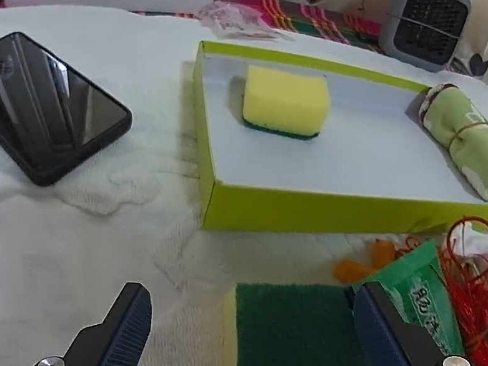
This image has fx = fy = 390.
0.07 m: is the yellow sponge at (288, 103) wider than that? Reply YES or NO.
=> NO
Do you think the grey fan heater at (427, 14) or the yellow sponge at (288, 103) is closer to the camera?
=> the yellow sponge
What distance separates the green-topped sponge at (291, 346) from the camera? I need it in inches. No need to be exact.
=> approx. 6 in
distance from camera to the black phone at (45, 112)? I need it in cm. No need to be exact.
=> approx. 22 cm
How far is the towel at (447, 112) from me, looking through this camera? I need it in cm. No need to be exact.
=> approx. 30 cm
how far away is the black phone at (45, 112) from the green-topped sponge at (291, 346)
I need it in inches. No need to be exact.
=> approx. 8 in
